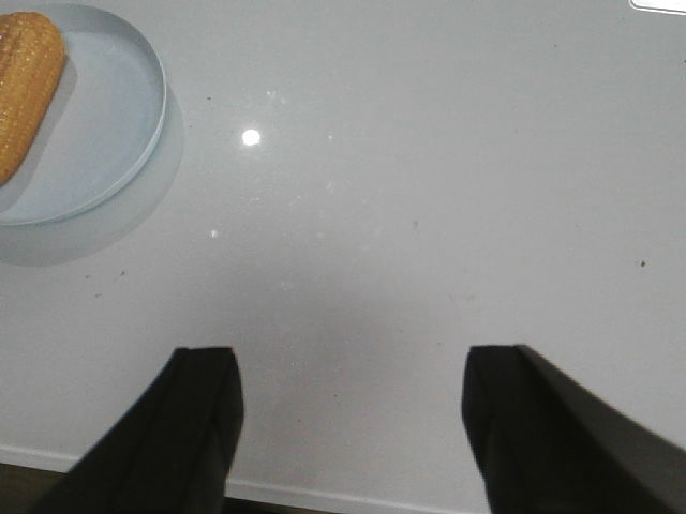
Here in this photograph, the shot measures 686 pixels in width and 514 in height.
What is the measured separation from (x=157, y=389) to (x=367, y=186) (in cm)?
29.2

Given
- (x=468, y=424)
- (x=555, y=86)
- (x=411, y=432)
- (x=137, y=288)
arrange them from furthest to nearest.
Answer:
1. (x=555, y=86)
2. (x=137, y=288)
3. (x=411, y=432)
4. (x=468, y=424)

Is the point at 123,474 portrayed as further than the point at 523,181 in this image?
No

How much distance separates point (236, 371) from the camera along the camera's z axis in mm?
110

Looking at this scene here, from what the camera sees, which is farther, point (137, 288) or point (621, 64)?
point (621, 64)

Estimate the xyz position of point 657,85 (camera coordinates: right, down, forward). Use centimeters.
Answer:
(23.9, -12.0, 40.1)

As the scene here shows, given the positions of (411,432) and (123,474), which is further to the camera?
(411,432)

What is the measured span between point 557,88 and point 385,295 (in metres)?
0.209

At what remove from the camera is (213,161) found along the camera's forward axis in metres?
0.383

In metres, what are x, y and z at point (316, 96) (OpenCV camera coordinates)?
(-0.017, -0.112, 0.400)

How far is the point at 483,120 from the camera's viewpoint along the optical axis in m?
0.391

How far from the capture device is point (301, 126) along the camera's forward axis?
39.2 centimetres

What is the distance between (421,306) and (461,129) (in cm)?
13.8

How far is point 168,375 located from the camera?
0.326 feet

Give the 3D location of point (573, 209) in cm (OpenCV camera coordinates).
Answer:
(16.2, -2.4, 36.7)

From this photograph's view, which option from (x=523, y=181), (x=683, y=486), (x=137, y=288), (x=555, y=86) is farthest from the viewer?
(x=555, y=86)

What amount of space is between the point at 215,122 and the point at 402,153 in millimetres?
140

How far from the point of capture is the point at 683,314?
1.119 ft

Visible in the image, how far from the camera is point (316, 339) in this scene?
338mm

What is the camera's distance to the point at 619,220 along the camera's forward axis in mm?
363

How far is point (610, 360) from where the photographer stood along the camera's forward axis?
33.2 cm

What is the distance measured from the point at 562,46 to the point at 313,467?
0.356 m

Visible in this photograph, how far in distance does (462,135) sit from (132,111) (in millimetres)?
246
